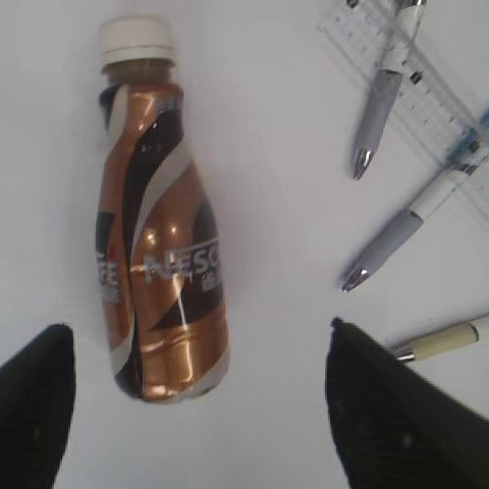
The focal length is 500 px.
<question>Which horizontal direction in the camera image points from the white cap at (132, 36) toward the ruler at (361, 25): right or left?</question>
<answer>right</answer>
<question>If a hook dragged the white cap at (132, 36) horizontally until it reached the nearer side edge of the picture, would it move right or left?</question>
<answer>left</answer>
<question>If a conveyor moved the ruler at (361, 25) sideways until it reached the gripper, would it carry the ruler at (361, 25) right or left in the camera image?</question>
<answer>left</answer>
